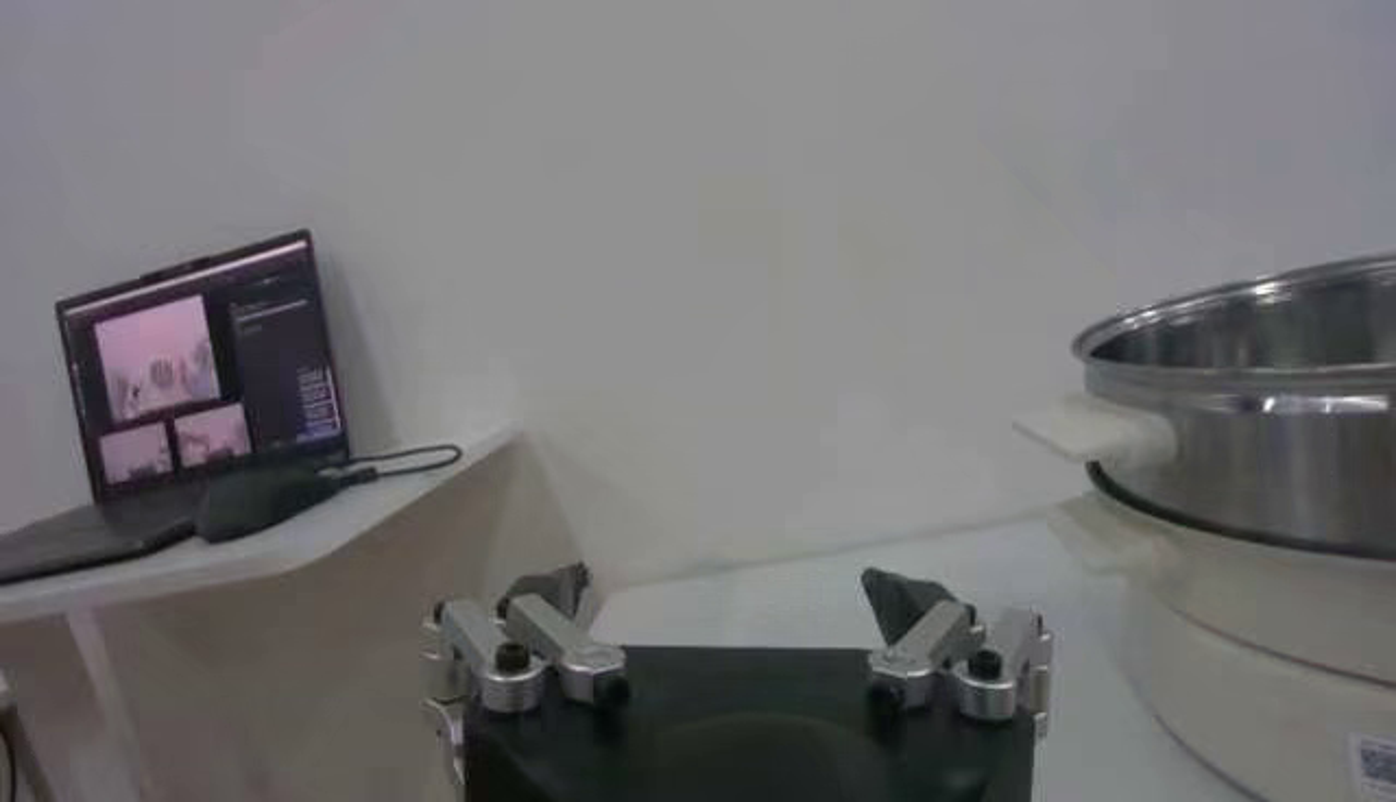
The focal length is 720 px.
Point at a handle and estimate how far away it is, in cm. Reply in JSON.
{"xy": [1093, 430], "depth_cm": 33.9}
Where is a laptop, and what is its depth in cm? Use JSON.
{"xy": [197, 343], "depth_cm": 82.3}
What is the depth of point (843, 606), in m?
0.639
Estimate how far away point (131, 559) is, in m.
0.542
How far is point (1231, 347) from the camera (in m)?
0.455
